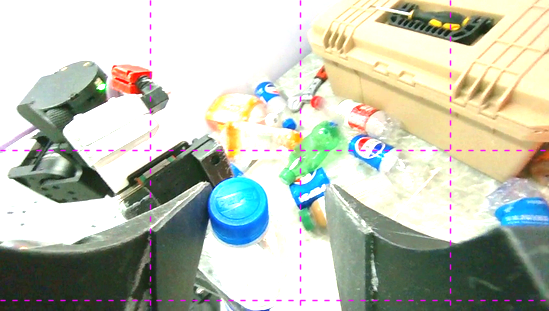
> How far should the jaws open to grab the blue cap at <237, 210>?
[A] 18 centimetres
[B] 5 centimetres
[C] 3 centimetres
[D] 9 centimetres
C
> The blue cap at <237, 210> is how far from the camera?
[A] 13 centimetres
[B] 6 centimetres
A
